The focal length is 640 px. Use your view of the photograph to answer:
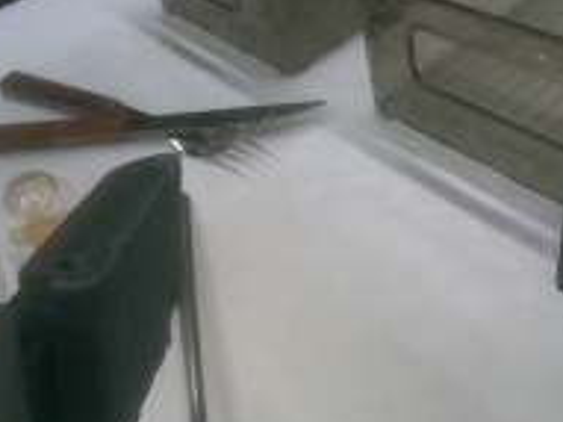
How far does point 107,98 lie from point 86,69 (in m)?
0.06

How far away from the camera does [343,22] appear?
13.87 inches

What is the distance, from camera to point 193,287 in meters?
0.26

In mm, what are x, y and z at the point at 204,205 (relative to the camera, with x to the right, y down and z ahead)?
(-34, -3, 295)

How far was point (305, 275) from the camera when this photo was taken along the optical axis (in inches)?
9.98

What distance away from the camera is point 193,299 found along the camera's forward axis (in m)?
0.25

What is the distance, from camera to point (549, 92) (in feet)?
0.96

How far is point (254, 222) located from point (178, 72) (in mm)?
142

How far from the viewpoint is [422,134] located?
292mm

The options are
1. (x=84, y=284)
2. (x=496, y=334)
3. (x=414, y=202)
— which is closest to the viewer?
(x=84, y=284)

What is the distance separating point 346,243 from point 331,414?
7.2cm

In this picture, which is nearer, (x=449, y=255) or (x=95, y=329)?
(x=95, y=329)

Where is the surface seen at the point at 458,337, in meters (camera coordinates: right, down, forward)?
(0.061, 0.043, 0.221)

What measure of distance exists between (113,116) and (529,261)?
0.22 metres

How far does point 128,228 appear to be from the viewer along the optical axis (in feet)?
0.26

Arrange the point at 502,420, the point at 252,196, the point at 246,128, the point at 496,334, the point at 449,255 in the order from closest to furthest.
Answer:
1. the point at 502,420
2. the point at 496,334
3. the point at 449,255
4. the point at 252,196
5. the point at 246,128

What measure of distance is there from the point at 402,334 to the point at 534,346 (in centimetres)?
4.4

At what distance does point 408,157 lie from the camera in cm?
28.8

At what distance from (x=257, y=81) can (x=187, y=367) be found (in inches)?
7.08

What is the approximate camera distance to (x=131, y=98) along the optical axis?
370mm

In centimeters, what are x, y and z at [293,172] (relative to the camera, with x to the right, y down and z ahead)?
(0.6, -1.8, 29.7)

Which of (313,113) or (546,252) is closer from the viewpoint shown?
(546,252)

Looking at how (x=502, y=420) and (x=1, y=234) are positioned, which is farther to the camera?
(x=1, y=234)
